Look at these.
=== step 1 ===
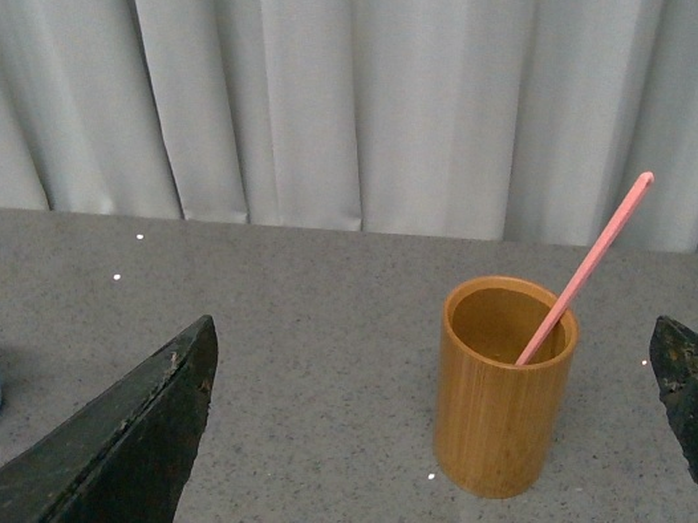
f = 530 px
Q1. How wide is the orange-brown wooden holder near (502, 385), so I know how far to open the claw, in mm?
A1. 75

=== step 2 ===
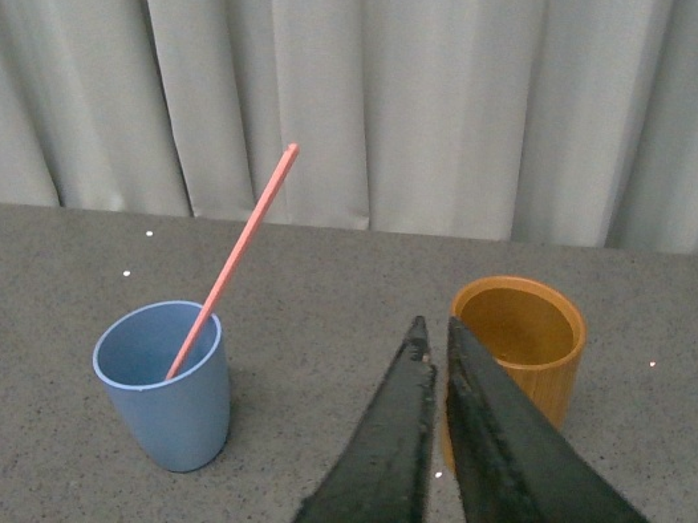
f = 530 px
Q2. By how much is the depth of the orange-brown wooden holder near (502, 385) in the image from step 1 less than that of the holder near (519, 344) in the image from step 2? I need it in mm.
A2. 72

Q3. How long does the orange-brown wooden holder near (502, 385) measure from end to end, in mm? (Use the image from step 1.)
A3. 148

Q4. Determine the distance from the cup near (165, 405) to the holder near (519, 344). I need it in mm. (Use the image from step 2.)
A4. 238

